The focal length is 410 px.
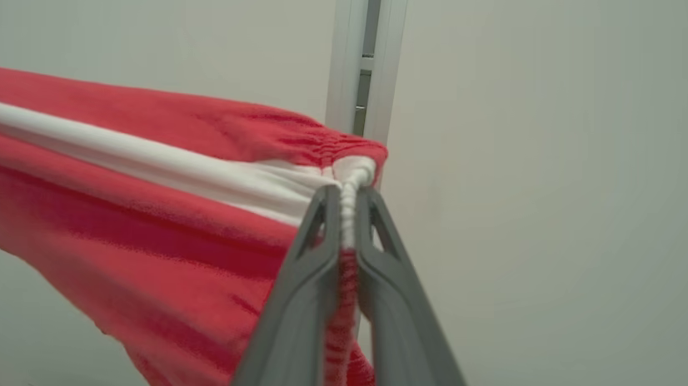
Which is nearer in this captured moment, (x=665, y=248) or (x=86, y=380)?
(x=665, y=248)

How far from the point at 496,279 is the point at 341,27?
0.351 metres

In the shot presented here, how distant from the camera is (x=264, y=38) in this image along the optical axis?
1.702ft

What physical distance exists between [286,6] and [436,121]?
9.26 inches

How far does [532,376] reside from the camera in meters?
0.505

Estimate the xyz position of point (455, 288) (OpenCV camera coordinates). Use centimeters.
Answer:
(13.5, 11.5, 51.1)

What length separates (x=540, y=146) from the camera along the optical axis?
0.456 m

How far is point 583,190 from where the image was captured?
0.452 meters

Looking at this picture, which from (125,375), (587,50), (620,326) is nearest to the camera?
(587,50)

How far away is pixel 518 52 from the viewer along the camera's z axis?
0.442 meters

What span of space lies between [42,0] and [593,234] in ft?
2.717

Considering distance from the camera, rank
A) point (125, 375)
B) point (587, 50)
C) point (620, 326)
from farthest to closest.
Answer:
point (125, 375) > point (620, 326) > point (587, 50)

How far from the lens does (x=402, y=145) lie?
49.7 centimetres

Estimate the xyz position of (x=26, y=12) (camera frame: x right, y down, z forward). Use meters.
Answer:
(-0.501, -0.283, 0.606)

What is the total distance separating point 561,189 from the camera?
0.458 meters

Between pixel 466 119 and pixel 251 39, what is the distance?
0.949 ft

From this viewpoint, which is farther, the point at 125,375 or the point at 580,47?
the point at 125,375

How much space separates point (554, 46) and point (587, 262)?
23.9 cm

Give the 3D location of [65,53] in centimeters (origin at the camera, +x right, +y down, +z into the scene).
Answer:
(-43.4, -21.7, 61.0)

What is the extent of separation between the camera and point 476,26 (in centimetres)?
44.7

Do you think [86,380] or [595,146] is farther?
[86,380]

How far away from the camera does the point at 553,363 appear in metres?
0.496

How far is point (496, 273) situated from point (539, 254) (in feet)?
0.173
